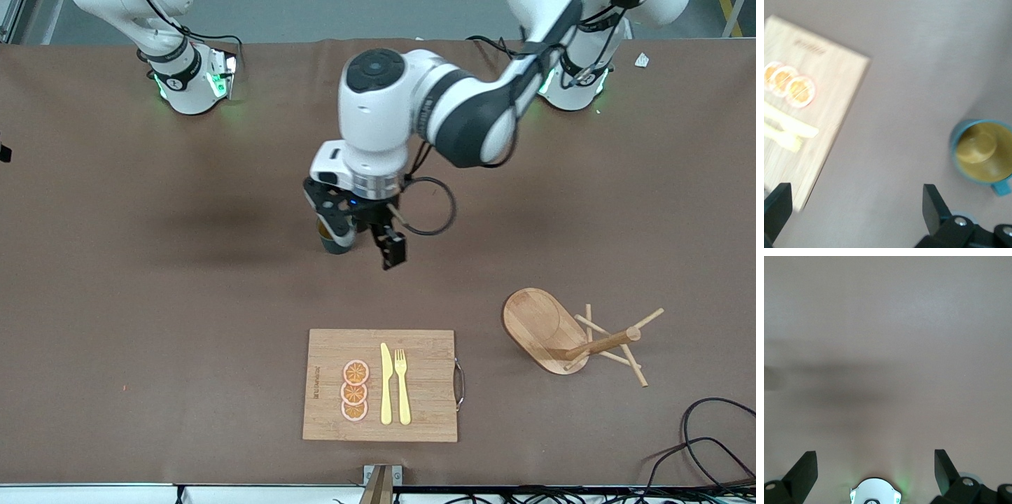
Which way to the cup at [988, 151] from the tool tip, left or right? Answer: right
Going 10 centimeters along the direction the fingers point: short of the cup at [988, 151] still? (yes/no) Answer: yes
